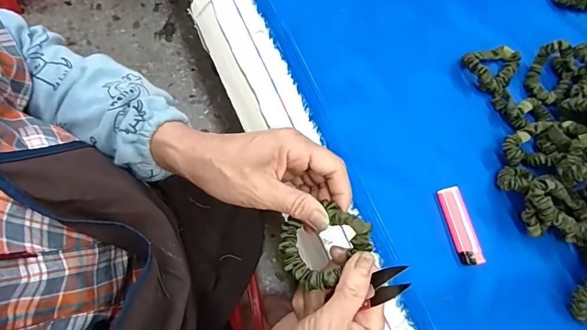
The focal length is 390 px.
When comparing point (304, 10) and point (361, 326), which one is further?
point (304, 10)

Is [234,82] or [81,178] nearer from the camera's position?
[81,178]

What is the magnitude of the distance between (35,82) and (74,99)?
4.4 cm

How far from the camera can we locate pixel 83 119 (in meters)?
0.305

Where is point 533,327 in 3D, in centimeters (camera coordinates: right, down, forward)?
(24.1, 16.3, 38.7)

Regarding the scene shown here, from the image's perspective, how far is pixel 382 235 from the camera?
1.308 feet

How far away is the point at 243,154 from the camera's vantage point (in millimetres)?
274

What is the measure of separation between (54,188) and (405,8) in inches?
16.83

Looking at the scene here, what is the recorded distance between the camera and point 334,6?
46.2cm

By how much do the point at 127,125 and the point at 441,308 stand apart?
330mm

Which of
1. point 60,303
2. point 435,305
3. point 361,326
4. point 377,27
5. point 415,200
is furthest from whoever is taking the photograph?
point 377,27

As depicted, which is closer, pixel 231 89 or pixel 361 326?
pixel 361 326

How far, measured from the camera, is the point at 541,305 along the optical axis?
0.394 metres

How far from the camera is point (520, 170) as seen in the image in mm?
423

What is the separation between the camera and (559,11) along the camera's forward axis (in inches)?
20.15

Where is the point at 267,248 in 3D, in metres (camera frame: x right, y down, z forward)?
(-0.074, 0.244, 1.122)

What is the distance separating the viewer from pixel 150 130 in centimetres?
29.5

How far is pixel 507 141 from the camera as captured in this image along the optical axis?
41.9 cm

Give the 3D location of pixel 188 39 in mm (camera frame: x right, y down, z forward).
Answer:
(-355, -424, 1307)

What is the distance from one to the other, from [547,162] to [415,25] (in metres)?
0.217

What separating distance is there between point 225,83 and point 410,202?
0.243 m

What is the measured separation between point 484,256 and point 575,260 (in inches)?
4.17

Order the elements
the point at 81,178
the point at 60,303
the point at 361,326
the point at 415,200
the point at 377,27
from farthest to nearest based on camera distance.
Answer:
the point at 377,27, the point at 415,200, the point at 361,326, the point at 81,178, the point at 60,303
